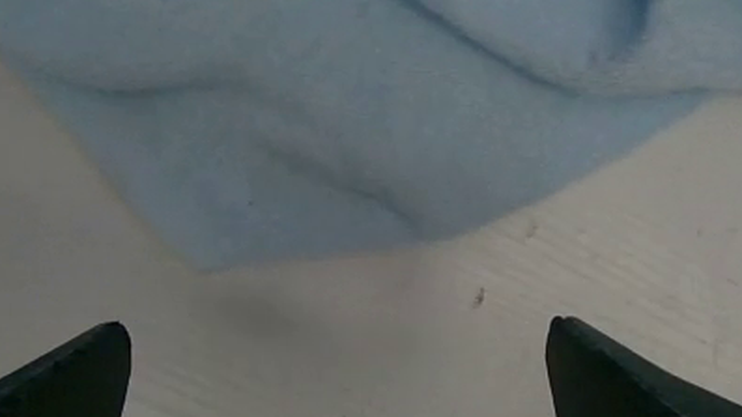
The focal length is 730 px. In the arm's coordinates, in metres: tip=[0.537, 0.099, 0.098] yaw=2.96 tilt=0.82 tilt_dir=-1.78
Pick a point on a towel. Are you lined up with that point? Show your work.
Towel: at (341, 2)
Spot straight below the gripper: (342, 280)
Error right in the picture ≈ -0.001 m
Error up in the picture ≈ 0.087 m
Picture right, in the arm's axes = (cos(yaw), sin(yaw)) = (cos(2.96), sin(2.96)) = (-0.984, 0.181)
Picture up, in the arm's axes = (-sin(yaw), cos(yaw)) = (-0.181, -0.984)
Move = error right × picture right + error up × picture up = -0.001 × (-0.984, 0.181) + 0.087 × (-0.181, -0.984) = (-0.015, -0.086) m
Target = tip + move = (0.537, 0.099) + (-0.015, -0.086) = (0.522, 0.013) m
Distance to move = √((-0.015)² + (-0.086)²) = 0.087 m
Lined up (within 0.02 m)? 0.087 ≥ 0.02, so no
